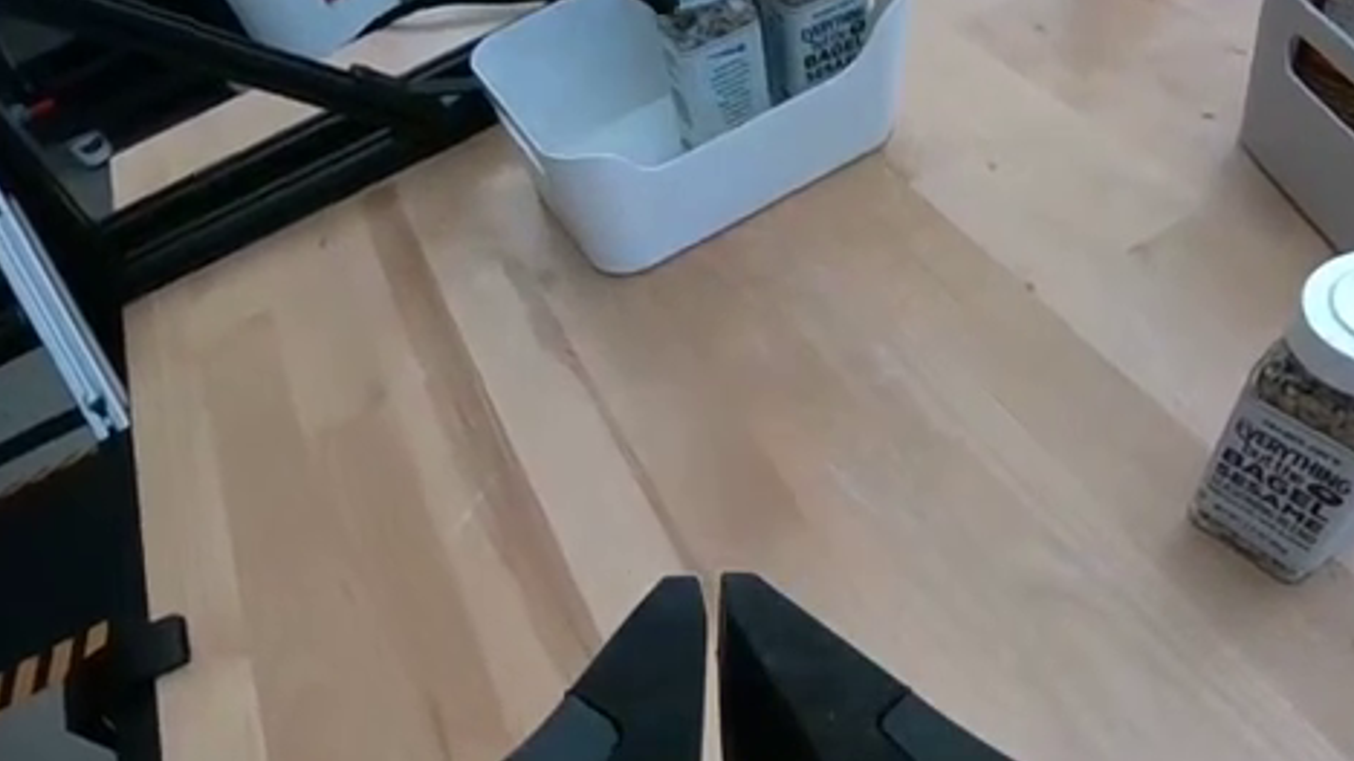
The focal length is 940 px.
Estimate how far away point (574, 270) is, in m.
0.494
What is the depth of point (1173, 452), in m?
0.350
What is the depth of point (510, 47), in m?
0.504
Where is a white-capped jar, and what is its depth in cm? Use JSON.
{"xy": [710, 27], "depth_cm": 44.3}
